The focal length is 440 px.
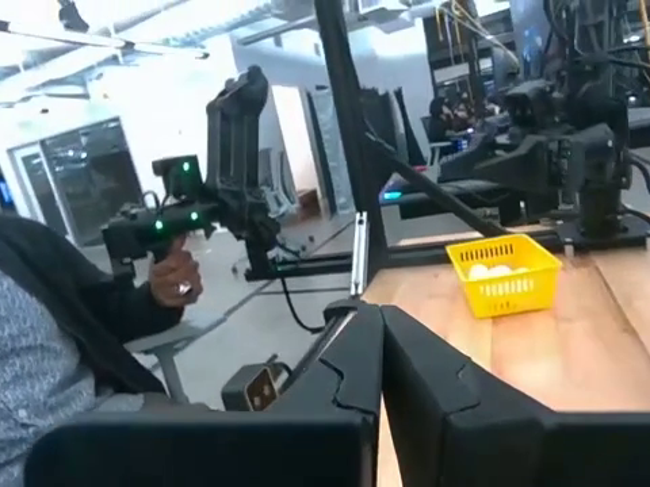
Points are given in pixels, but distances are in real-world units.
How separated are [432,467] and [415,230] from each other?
3.110 feet

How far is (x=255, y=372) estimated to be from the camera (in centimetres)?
41.9

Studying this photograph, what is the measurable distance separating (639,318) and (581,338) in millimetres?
74

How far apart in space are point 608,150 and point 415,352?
0.599m

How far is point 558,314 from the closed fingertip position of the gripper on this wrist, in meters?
0.464

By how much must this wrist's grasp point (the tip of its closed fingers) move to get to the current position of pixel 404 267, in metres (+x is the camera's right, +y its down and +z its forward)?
(0.126, 0.023, 0.667)

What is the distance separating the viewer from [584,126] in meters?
0.525

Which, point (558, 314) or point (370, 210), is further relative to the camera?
point (370, 210)

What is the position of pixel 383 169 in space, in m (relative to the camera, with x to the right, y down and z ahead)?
(0.102, -0.128, 0.757)

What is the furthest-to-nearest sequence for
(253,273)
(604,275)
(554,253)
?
1. (253,273)
2. (554,253)
3. (604,275)

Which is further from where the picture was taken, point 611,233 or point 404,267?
point 404,267

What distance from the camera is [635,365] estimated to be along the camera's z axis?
1.231ft

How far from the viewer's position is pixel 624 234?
630 millimetres

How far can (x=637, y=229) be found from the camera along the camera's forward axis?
631 millimetres

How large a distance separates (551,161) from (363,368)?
461mm

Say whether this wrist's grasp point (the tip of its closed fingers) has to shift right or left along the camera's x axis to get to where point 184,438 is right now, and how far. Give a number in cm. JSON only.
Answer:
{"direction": "left", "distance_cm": 2.6}

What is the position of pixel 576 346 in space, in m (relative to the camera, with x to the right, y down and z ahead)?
(0.250, 0.103, 0.423)

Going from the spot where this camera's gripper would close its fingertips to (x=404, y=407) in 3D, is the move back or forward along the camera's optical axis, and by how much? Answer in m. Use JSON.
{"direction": "back", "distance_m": 0.026}

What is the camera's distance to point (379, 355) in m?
0.077

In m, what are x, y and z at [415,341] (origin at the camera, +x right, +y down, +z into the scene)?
(0.017, 0.019, 0.082)

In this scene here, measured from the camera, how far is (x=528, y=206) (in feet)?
3.524

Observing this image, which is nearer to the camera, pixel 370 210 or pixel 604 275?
pixel 604 275

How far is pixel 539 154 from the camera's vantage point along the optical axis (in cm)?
45.6

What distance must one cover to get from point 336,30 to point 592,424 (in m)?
0.753

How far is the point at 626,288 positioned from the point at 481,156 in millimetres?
239

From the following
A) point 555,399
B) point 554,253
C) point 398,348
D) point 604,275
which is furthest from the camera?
point 554,253

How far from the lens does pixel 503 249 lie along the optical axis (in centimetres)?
62.2
